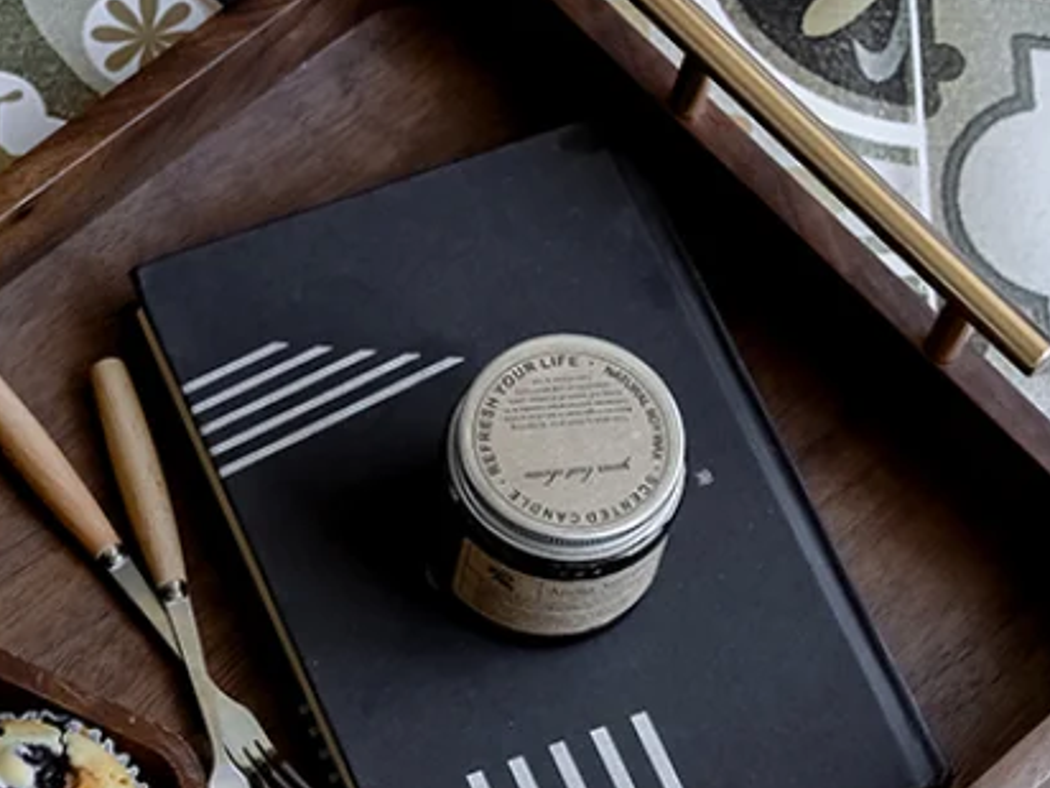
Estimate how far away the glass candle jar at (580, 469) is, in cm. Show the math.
Edges: (565, 333), (565, 639)
Real size ≈ 10.2 cm
Apparent size = 639 - 333 = 306 px
Focal length ≈ 2480 px
Distance from the camera = focal length * real size / apparent size = 2480 * 10.2 / 306 = 82.7 cm
